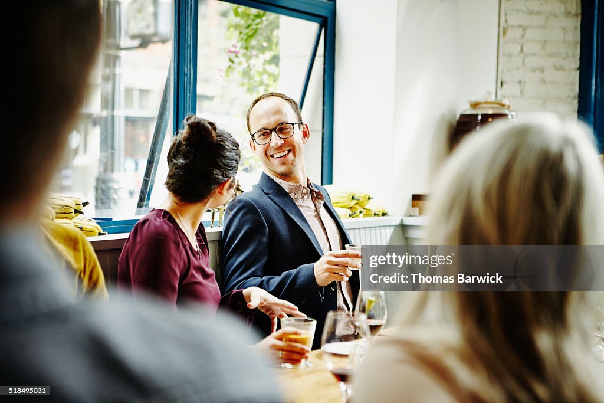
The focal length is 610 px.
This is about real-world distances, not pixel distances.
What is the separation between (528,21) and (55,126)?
458 centimetres

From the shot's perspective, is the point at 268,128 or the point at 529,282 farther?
the point at 268,128

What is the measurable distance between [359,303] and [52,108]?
118 centimetres

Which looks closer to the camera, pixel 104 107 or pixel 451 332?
pixel 451 332

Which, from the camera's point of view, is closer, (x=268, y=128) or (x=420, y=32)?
(x=268, y=128)

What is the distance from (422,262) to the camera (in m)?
1.15

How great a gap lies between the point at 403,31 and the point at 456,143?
2.75 ft

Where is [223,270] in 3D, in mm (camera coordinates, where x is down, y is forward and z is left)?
(278, 2439, 315)

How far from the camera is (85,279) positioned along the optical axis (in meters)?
1.81

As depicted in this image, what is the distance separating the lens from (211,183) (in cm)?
200

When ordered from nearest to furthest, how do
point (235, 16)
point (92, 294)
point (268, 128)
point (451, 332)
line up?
point (451, 332) < point (92, 294) < point (268, 128) < point (235, 16)

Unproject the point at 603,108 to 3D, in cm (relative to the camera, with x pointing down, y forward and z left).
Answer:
(-68, 443, -220)

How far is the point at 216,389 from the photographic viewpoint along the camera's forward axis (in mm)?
351

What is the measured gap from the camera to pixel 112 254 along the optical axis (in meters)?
2.17

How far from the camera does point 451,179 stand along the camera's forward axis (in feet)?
2.63

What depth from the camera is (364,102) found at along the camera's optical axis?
3.85 meters

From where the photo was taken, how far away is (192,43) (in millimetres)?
3100

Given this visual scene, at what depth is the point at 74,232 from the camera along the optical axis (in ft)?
5.99

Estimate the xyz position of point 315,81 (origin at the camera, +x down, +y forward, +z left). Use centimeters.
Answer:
(-78, 393, -9)

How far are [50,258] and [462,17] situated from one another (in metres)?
4.22

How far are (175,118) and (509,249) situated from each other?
248 centimetres

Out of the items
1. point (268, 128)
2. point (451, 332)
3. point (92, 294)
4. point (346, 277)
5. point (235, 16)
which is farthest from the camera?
point (235, 16)

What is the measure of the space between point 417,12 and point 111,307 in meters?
3.80
